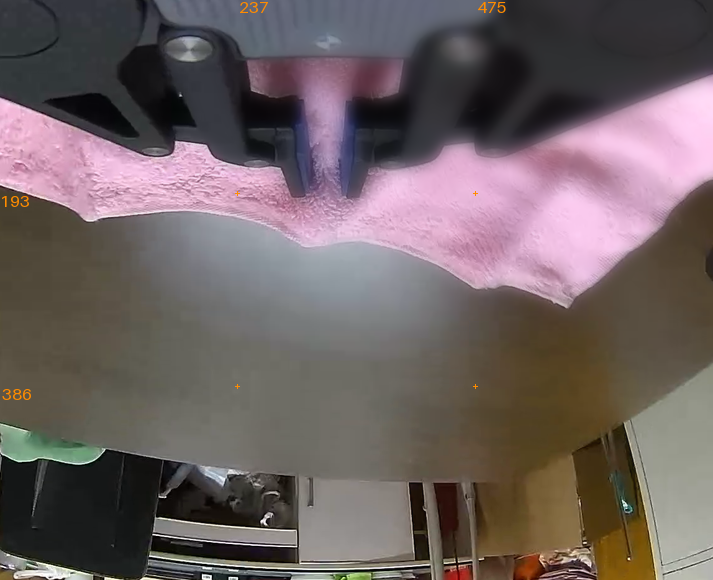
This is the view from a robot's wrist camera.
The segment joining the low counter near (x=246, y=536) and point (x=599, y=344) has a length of 132.0 cm.
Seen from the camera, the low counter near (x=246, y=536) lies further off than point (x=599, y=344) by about 96.7 cm.
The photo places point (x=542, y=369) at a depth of 33.7 cm.
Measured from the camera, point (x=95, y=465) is 102.5 cm away.
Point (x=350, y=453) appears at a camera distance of 45.8 cm.
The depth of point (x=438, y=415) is 38.9 cm.
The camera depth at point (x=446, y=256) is 21.1 cm.
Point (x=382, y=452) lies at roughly 46.3 cm from the camera.
